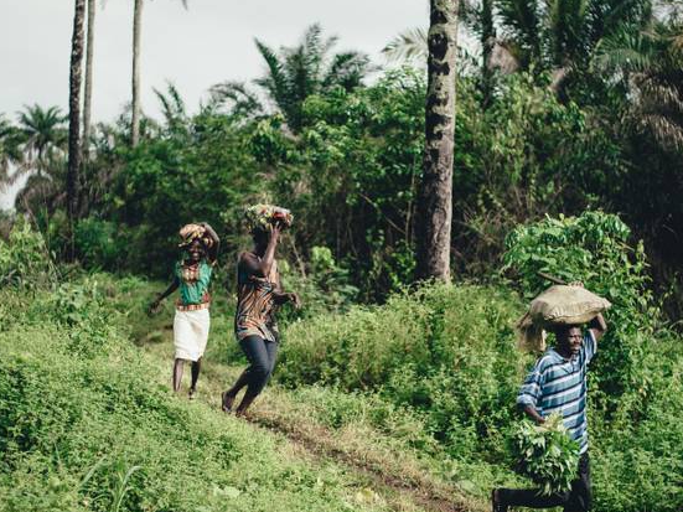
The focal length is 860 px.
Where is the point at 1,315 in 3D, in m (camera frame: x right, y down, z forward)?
(-3.89, 0.68, 9.84)

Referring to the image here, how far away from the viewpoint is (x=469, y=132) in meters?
14.1

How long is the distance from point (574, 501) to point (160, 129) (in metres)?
23.1

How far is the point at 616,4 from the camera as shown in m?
20.8

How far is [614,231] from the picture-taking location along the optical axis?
7.96 metres

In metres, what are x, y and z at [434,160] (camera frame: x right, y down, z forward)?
(1.20, -1.24, 11.08)

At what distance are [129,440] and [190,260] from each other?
3.00m

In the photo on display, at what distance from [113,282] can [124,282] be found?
0.41 metres

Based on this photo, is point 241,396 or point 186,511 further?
point 241,396

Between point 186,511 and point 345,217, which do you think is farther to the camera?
point 345,217

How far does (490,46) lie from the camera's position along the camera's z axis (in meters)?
21.2

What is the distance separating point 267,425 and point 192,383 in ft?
2.90

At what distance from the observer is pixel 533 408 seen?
5.40 metres

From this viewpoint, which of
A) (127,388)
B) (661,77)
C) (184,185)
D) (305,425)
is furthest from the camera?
(184,185)

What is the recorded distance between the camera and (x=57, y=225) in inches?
890

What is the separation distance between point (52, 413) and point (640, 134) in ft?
36.0

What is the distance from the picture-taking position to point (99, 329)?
32.7 feet

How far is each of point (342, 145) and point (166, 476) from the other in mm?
9904

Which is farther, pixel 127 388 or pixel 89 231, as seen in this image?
pixel 89 231

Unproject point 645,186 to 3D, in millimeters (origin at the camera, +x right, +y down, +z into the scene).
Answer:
(4884, -1117, 13732)

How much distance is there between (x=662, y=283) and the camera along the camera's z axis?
42.3ft

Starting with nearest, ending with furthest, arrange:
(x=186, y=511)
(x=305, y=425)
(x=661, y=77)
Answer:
(x=186, y=511), (x=305, y=425), (x=661, y=77)

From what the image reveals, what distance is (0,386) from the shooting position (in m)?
5.85
